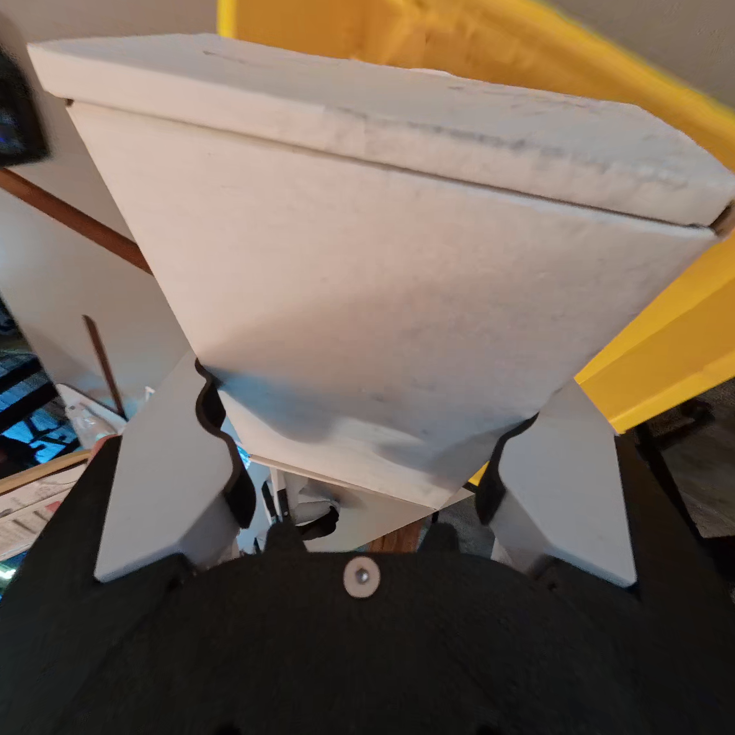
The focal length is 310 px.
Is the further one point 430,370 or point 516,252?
point 430,370

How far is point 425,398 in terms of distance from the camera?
3.46 inches

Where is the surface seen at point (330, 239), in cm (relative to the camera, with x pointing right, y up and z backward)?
(-0.7, 2.4, -5.8)

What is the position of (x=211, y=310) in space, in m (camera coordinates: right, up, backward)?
(-0.041, 0.015, -0.081)

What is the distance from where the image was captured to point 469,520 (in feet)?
6.37

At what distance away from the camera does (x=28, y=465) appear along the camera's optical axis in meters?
3.04

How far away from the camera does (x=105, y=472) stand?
7.1cm

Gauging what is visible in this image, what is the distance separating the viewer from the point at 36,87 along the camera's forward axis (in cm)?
25.1

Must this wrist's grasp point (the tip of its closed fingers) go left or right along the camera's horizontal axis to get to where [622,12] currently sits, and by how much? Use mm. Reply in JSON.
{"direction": "right", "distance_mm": 116}

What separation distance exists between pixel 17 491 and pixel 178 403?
0.69m

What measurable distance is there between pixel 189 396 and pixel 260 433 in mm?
44

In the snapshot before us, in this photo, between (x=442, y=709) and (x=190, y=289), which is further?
(x=190, y=289)

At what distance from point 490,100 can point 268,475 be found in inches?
26.04

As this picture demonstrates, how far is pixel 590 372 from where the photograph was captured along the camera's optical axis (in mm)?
255

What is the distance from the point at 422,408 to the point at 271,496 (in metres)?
0.57

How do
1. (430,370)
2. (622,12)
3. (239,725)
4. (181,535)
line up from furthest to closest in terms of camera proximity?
1. (622,12)
2. (430,370)
3. (181,535)
4. (239,725)

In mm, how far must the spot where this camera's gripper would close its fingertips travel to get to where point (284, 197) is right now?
100

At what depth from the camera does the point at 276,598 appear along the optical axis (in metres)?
0.05

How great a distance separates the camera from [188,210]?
61 mm

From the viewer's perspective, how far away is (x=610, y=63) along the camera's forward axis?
0.284ft

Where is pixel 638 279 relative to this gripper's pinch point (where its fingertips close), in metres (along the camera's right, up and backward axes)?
(0.044, 0.000, 0.102)

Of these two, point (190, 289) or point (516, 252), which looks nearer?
point (516, 252)

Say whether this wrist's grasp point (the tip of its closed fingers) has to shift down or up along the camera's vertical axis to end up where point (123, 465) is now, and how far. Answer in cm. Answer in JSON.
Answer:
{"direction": "down", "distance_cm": 3.8}

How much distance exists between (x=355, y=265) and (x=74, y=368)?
29.87 inches

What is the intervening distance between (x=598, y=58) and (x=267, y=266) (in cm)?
11.0

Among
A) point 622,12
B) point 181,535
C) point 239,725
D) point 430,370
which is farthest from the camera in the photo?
point 622,12

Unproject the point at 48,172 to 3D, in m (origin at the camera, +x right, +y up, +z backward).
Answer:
(-0.313, 0.192, -0.303)
